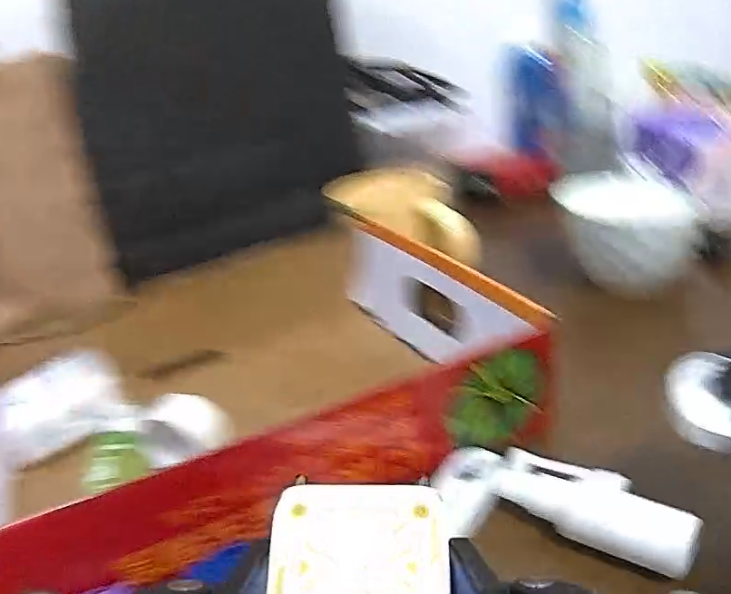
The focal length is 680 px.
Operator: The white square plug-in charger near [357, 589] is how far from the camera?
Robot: 11.8 cm.
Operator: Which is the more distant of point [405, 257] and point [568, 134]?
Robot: Point [568, 134].
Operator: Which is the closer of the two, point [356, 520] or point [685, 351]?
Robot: Point [356, 520].
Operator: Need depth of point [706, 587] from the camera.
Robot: 24.4 cm.
